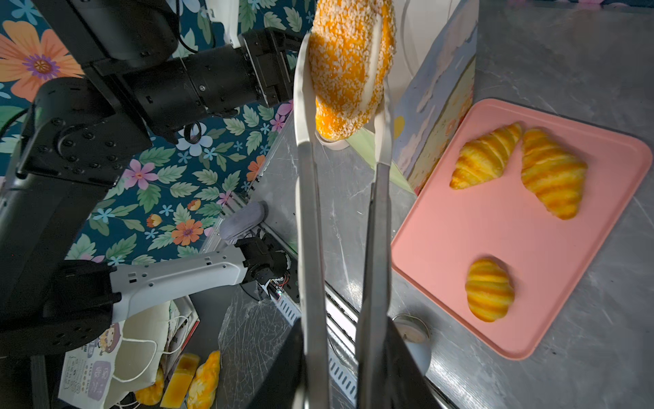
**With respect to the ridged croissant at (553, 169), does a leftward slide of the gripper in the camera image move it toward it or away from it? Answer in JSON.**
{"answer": "away from it"}

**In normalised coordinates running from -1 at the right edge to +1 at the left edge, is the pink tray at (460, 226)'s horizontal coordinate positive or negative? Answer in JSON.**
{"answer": "negative"}

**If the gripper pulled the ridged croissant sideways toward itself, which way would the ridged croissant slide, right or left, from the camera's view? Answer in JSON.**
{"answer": "left"}

